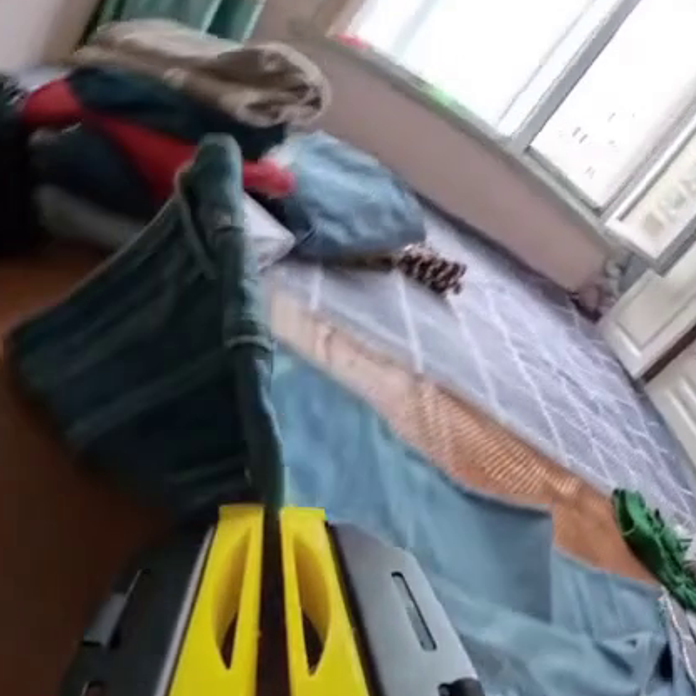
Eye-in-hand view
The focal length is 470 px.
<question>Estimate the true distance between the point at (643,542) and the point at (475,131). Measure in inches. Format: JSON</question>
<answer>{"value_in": 89.1}</answer>
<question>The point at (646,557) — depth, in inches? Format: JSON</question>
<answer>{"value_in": 38.0}</answer>
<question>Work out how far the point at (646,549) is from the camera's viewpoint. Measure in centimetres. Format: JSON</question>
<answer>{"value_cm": 96.7}</answer>
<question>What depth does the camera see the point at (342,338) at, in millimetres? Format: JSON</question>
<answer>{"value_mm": 834}</answer>
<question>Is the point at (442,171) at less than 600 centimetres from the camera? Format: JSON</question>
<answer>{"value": true}</answer>
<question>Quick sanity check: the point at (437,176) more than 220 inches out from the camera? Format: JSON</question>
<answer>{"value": false}</answer>
